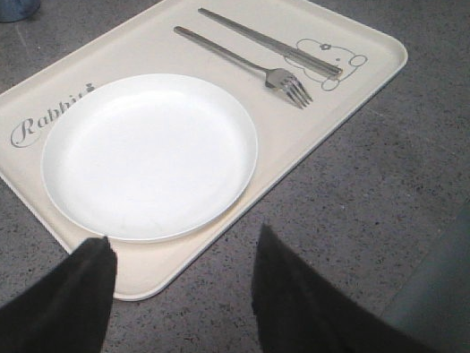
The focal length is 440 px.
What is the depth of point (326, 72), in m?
0.445
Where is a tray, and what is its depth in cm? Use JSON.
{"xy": [7, 129], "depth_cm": 42.6}
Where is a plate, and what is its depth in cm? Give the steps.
Location: (150, 156)
Edge pixels: (42, 157), (256, 157)
Span in pixels = 256 - 42 = 214 px
Actual span: about 18.0 cm
Depth = focal length * actual span / span in pixels = 440 * 18.0 / 214 = 37.0 cm
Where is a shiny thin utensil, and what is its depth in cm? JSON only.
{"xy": [310, 62], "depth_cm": 45.5}
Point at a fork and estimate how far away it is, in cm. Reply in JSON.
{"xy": [279, 80], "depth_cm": 43.6}
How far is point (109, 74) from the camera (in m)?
0.467
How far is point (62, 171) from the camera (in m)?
0.376
